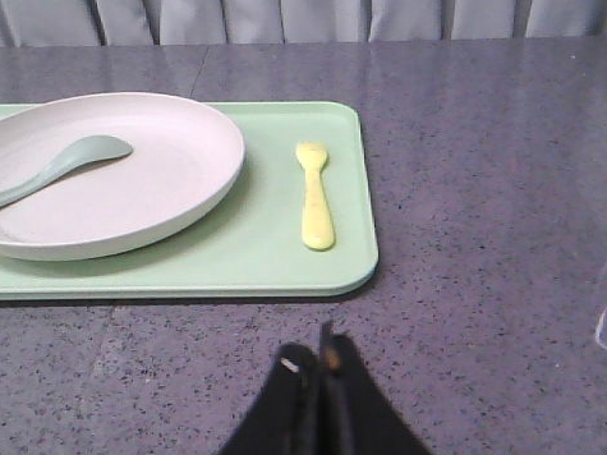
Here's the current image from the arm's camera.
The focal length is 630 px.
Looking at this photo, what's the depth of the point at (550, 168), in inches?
20.0in.
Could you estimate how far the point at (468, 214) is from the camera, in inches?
18.0in.
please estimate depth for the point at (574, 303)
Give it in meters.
0.379m.
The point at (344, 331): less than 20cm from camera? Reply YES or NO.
NO.
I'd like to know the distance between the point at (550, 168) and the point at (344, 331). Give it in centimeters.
25.2cm.
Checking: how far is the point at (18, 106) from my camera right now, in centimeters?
59.8cm.
